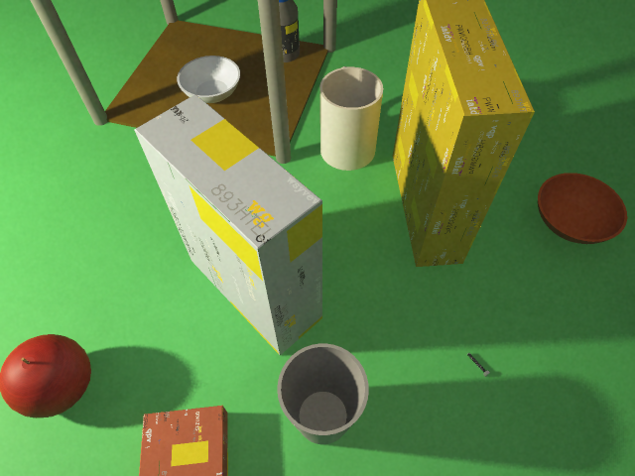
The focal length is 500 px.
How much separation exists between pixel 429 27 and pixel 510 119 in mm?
131

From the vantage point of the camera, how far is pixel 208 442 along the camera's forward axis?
44.7 cm

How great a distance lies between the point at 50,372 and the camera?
0.444m

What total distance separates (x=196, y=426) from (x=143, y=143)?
257mm

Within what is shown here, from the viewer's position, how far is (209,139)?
15.63 inches

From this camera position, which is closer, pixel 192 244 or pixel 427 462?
pixel 427 462

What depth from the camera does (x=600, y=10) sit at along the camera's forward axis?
2.773 feet

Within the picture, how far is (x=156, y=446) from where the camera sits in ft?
1.461

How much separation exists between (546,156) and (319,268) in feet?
1.318

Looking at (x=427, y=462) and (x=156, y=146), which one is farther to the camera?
(x=427, y=462)

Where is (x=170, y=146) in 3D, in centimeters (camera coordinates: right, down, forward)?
(-11.7, -7.3, 39.3)

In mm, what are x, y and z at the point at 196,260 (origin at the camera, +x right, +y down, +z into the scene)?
(-134, 25, 553)

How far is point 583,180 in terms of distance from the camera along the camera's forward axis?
1.999 ft

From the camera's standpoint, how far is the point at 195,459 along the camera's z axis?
17.29 inches

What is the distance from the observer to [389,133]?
2.272 ft

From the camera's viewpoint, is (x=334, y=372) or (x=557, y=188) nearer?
(x=334, y=372)

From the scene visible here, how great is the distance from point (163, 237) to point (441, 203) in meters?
0.332
